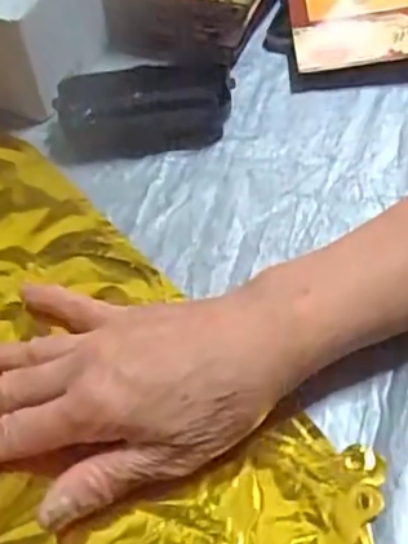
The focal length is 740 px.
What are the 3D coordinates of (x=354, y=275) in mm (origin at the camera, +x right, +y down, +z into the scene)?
(68, 2, 332)

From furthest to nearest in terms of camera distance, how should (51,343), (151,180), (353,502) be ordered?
1. (151,180)
2. (51,343)
3. (353,502)

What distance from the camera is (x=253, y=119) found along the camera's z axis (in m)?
0.479

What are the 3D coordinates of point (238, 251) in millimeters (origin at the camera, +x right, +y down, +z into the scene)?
(20, -12, 417)

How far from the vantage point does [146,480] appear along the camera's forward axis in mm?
327

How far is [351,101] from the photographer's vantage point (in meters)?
0.481

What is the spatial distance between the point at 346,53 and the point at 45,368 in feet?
0.952

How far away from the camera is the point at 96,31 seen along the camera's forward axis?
1.699 ft

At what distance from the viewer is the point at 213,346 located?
321mm

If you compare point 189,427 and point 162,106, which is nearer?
point 189,427

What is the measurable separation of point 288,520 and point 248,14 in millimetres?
324

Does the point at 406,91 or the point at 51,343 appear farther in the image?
the point at 406,91

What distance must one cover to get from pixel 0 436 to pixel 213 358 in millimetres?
106

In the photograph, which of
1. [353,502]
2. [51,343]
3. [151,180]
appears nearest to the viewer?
[353,502]

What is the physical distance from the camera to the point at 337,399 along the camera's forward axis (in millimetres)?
356

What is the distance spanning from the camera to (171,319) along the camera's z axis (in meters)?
0.344

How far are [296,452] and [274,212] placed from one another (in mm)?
151

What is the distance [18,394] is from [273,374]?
0.402 feet

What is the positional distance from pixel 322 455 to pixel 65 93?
0.931ft

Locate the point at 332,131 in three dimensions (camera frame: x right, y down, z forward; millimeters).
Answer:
(82, -89, 466)

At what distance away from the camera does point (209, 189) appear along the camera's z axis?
445 mm

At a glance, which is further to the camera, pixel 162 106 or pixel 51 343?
pixel 162 106

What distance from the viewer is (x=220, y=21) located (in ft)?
1.612
